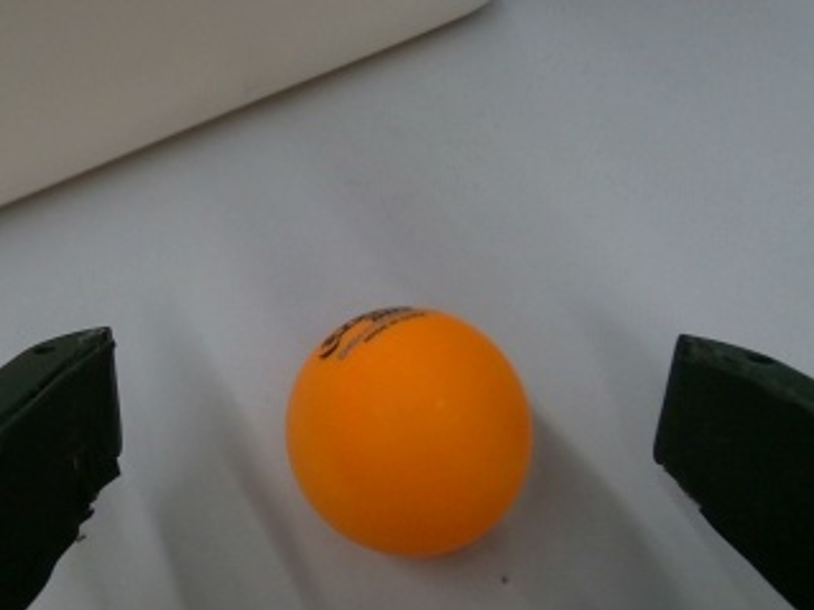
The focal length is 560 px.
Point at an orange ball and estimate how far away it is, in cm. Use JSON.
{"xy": [409, 417], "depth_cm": 7.8}
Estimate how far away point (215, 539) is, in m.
0.101
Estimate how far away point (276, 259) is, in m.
0.135
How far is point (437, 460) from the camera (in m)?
0.077
